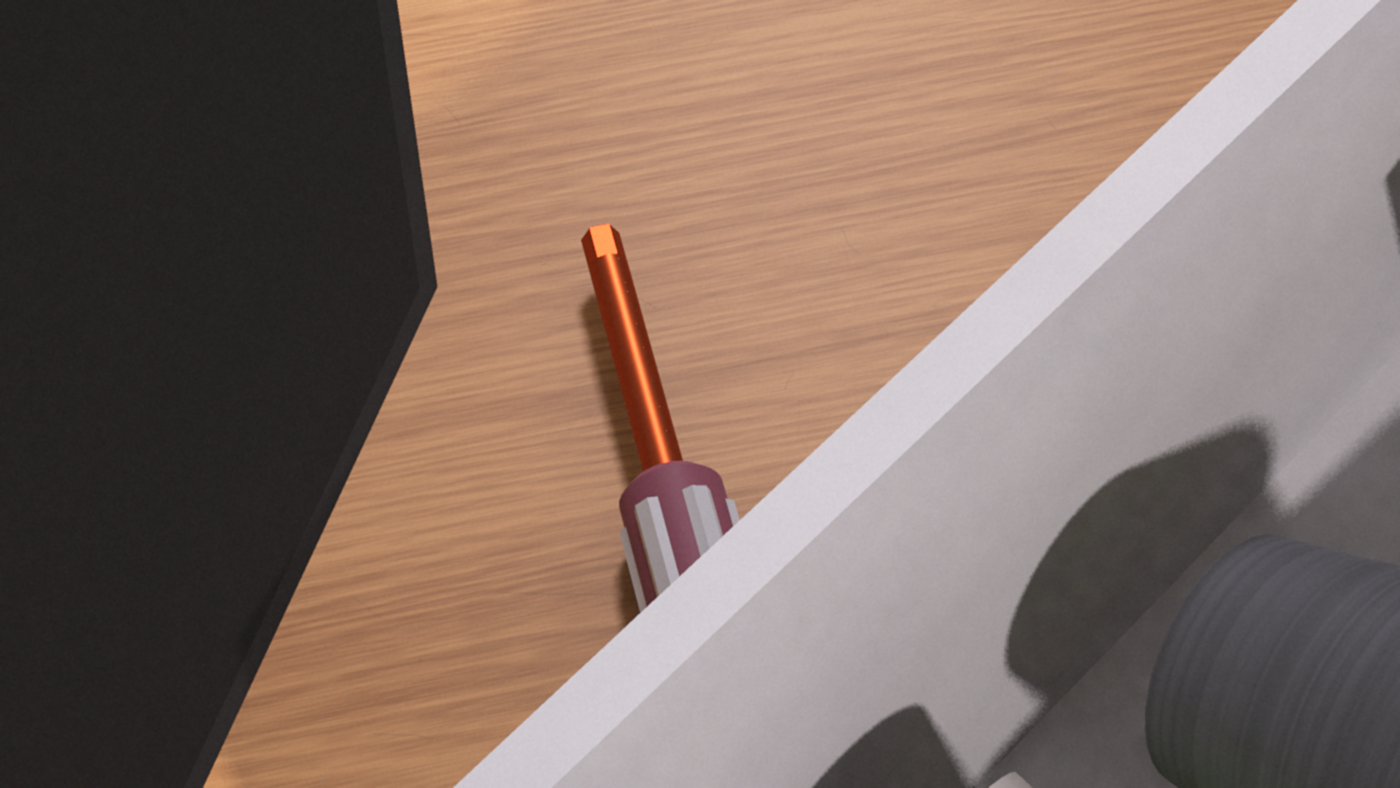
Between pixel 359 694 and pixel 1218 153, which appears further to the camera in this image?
pixel 359 694

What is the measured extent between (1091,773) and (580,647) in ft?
0.39

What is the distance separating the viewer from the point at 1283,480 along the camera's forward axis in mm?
713

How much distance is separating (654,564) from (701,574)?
0.573ft

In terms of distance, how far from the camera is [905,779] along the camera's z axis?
624 mm

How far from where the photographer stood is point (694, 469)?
2.269 feet

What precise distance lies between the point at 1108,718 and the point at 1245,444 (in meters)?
0.07

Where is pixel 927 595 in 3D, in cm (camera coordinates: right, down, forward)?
(4.2, 3.7, 56.9)

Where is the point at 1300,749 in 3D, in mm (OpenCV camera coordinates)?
(105, 62, 536)

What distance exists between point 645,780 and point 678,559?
0.17m

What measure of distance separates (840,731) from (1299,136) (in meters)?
0.14

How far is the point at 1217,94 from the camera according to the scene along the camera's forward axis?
562mm

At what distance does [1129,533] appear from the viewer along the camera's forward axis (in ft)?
2.12

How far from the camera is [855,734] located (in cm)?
58.3

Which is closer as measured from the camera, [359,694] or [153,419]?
[153,419]

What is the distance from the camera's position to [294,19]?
20.35 inches

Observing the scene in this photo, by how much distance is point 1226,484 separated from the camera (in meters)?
0.68

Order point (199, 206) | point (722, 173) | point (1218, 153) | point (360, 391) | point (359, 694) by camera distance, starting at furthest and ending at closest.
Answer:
point (722, 173), point (359, 694), point (360, 391), point (1218, 153), point (199, 206)

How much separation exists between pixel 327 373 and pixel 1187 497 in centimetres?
19.8

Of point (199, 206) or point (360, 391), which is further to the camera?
point (360, 391)

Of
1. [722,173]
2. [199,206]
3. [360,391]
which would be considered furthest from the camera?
[722,173]

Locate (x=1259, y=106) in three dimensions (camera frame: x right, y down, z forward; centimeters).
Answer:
(10.2, -5.3, 56.0)

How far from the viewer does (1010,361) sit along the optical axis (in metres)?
0.53
